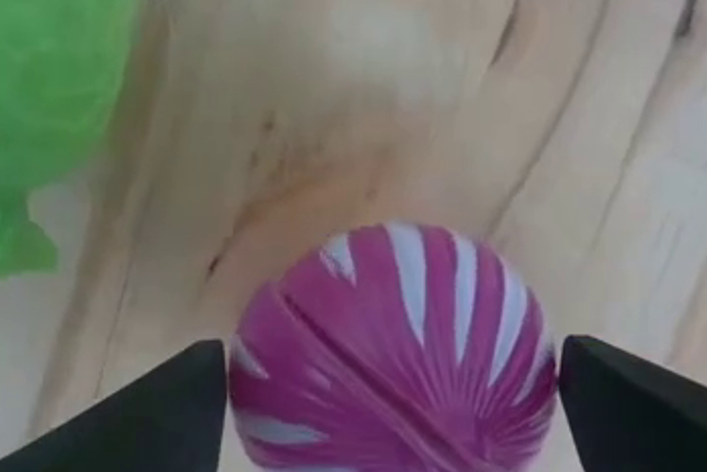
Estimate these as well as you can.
Input: How far is the purple-and-white striped ball @ 389,377 from the end of the gripper fingers (centimeters)?
Output: 1.4 centimetres.
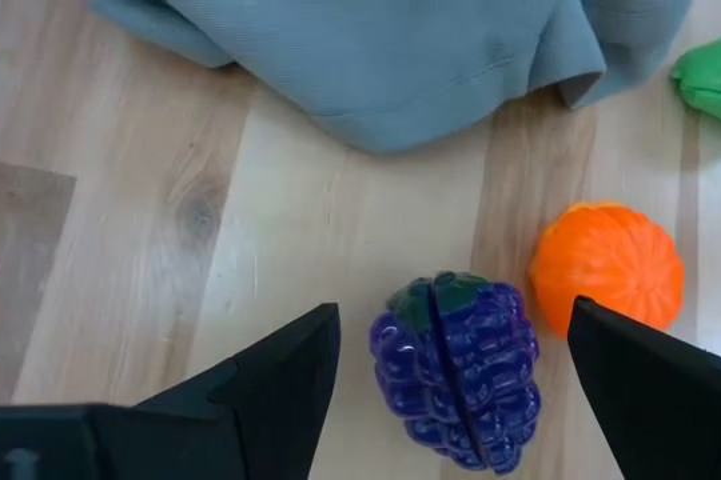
Input: How far is the purple grapes @ 455,370 from the end of the gripper fingers (centimeters)?
Output: 1.4 centimetres.
